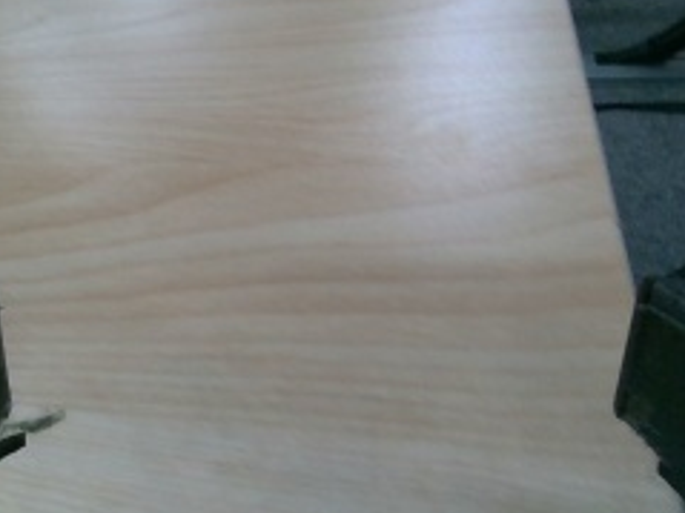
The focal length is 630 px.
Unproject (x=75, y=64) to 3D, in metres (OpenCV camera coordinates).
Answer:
(-0.106, -0.077, 0.236)

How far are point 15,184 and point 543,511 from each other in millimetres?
175

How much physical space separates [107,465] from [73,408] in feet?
0.06

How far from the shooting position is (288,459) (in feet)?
0.43

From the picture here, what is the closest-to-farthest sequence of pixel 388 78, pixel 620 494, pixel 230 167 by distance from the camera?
pixel 620 494
pixel 230 167
pixel 388 78

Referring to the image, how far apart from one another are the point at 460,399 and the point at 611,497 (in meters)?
0.03

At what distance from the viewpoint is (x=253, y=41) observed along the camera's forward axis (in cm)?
23.8

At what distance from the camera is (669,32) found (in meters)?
1.45

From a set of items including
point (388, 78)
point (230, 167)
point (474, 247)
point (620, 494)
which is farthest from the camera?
point (388, 78)

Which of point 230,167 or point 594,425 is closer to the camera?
point 594,425

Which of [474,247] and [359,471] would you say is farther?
[474,247]

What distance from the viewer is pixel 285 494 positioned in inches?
4.93

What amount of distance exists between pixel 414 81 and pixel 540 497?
0.14 m

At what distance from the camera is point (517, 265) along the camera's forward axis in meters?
0.16

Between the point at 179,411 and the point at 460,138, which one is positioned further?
the point at 460,138

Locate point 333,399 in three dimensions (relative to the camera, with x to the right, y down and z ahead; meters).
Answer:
(-0.002, 0.032, 0.139)

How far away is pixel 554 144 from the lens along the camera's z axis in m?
0.19

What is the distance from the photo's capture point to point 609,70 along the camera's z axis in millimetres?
1446

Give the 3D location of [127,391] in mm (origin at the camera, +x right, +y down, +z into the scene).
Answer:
(-51, 32, 141)

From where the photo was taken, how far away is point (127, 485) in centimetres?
12.7

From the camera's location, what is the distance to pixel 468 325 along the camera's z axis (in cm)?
15.0

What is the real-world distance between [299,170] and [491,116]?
0.204 feet

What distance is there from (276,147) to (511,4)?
0.11m
